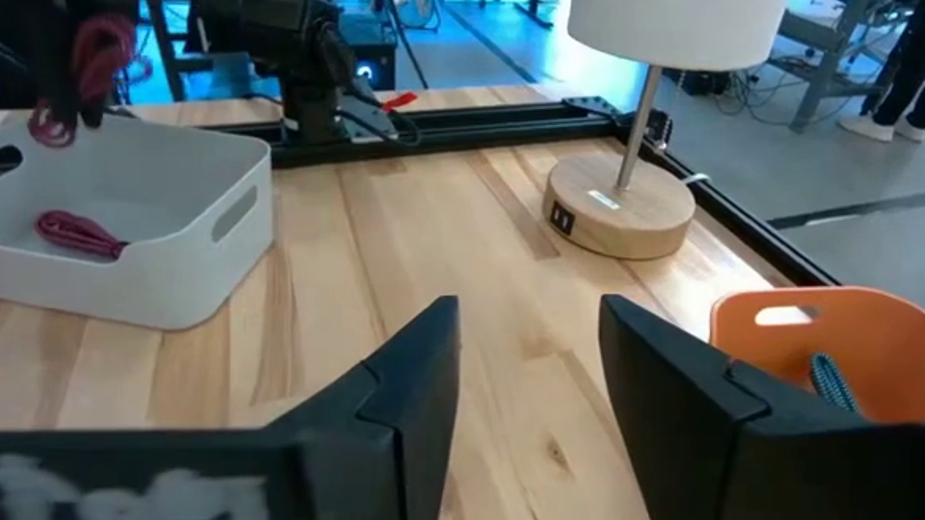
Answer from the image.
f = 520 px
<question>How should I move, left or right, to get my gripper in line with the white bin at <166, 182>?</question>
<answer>Left.</answer>
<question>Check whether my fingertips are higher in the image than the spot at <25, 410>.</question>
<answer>Yes.</answer>
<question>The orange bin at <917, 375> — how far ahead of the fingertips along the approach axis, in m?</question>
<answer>~0.163 m.</answer>
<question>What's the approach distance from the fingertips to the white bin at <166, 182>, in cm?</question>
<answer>~31.4 cm.</answer>
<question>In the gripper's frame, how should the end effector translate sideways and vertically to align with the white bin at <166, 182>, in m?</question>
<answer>Left by 0.280 m; down by 0.051 m.</answer>
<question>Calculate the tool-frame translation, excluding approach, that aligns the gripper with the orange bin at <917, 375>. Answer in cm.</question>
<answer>Right by 24.6 cm; down by 13.2 cm.</answer>
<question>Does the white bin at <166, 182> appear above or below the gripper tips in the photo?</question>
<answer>Above.</answer>
